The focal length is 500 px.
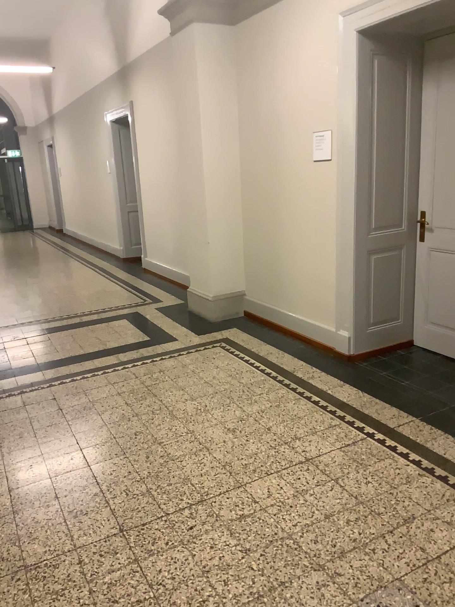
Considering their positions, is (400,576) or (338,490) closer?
(400,576)

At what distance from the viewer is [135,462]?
269 centimetres

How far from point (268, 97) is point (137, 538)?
362cm

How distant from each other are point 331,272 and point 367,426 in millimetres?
1420

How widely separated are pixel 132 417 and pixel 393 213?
241 centimetres

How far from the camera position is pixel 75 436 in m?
2.99

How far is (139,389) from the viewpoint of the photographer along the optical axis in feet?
11.9

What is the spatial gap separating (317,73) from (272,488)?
2927mm

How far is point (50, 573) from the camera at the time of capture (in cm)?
197

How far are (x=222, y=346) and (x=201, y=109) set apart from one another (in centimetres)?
221

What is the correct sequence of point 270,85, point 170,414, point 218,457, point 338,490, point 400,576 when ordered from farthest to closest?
point 270,85 → point 170,414 → point 218,457 → point 338,490 → point 400,576

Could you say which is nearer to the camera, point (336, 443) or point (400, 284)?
point (336, 443)

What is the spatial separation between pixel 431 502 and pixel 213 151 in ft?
11.8

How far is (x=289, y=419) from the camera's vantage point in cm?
306

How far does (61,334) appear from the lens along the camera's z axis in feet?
16.0

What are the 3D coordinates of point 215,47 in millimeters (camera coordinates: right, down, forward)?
(-101, -2320, 4680)

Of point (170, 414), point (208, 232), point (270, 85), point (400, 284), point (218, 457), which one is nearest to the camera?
point (218, 457)

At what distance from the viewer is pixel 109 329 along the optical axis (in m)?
4.95

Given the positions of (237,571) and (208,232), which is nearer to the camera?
(237,571)

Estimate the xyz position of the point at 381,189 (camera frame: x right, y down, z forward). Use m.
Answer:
(1.16, -0.80, 3.76)

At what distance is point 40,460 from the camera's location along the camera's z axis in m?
2.76

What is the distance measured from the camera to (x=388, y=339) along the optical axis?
4.08 meters

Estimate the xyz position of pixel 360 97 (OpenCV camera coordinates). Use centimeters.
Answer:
(92, -138, 347)
